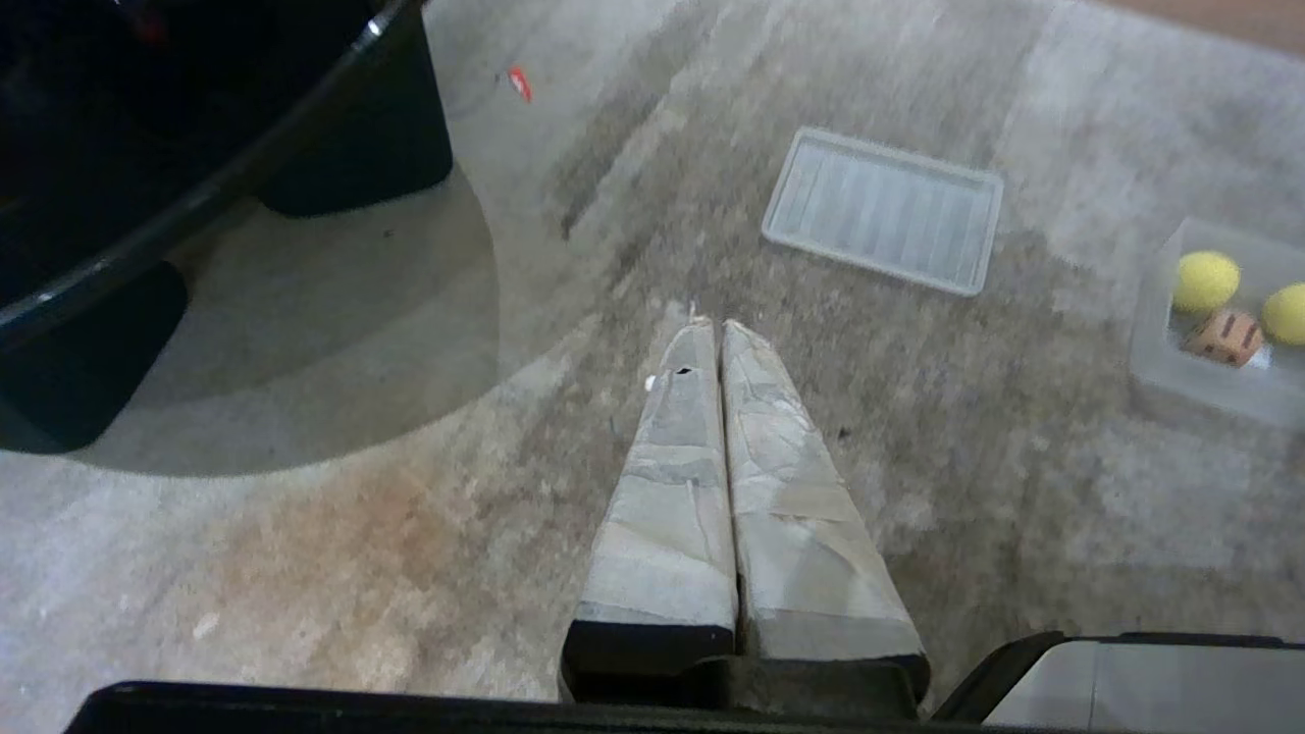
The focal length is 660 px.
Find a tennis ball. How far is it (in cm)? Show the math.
Pixel: (1207, 268)
Edges: (1206, 251), (1206, 311)
Apparent size = 311 - 251 = 60 px
Real size ≈ 6.5 cm
Distance = focal length · real size / apparent size = 660 · 6.5 / 60 = 71.5 cm
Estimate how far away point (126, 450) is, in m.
0.728
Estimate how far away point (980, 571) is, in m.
0.638
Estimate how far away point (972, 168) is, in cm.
82.9
